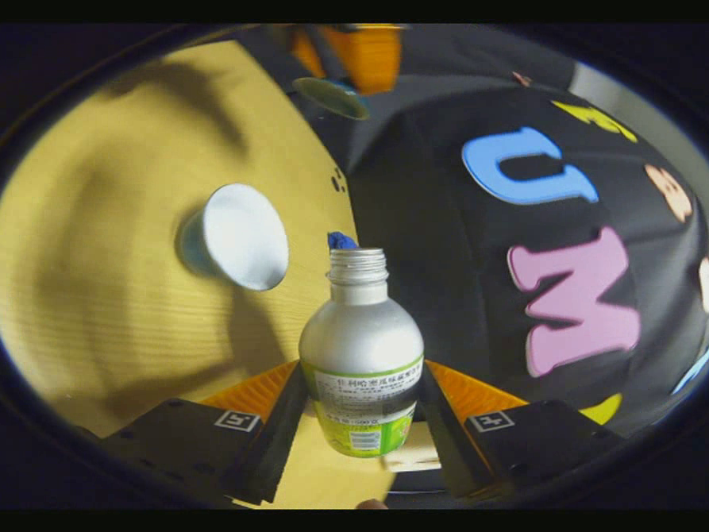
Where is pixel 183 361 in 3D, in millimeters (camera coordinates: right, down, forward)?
(-108, 64, 107)

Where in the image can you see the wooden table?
[92, 322]

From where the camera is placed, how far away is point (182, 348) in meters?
0.110

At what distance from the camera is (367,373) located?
0.323 ft

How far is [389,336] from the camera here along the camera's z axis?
0.106 m

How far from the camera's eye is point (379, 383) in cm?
9.9

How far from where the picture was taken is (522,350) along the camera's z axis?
360 millimetres

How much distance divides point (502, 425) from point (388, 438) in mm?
83

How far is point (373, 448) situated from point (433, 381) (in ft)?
0.216

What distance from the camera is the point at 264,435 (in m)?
0.060

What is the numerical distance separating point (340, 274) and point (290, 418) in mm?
86

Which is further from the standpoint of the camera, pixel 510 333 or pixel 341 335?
pixel 510 333

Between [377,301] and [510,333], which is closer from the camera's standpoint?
[377,301]

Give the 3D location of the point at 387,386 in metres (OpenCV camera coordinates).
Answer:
(0.015, 0.064, 0.100)

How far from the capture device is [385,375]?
0.326 feet

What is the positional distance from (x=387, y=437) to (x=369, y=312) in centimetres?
9.3

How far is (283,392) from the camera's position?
0.099 meters
